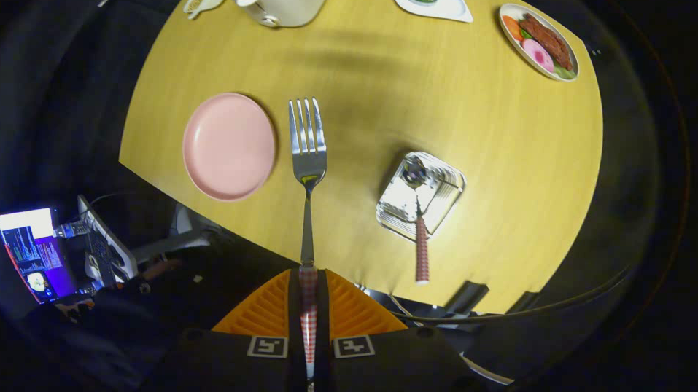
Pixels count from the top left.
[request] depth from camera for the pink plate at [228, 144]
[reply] 37.9 centimeters
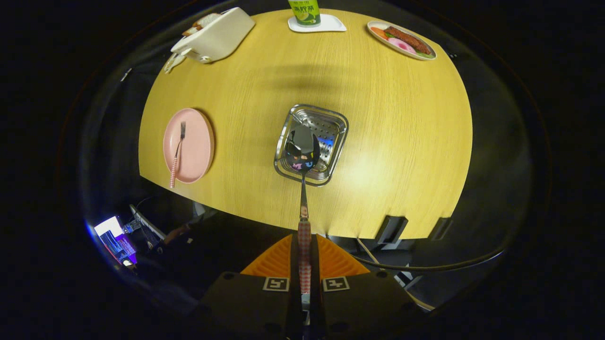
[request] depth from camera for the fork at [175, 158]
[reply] 31.1 centimeters
